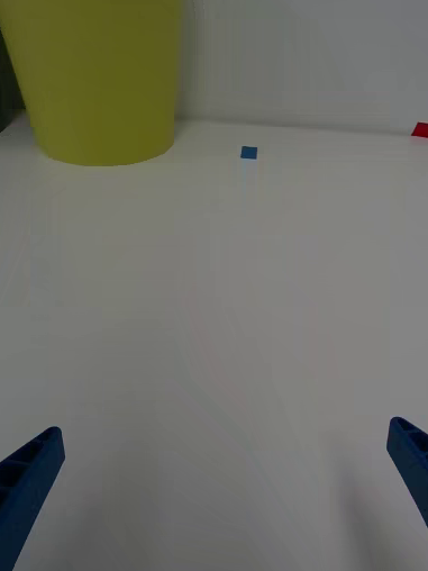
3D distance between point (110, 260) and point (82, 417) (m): 0.146
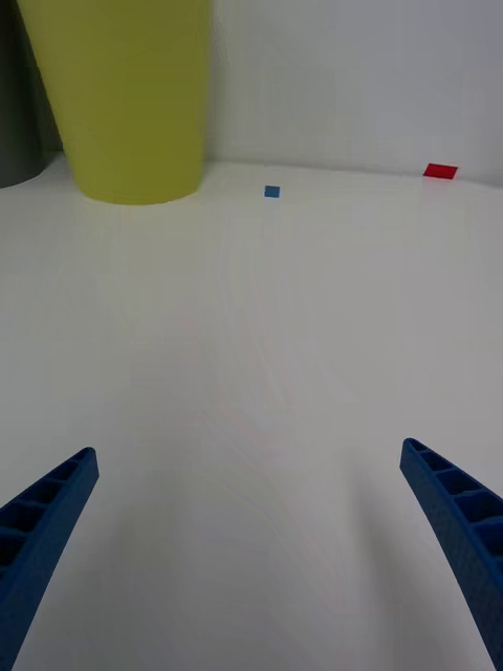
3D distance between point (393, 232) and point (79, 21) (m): 0.359
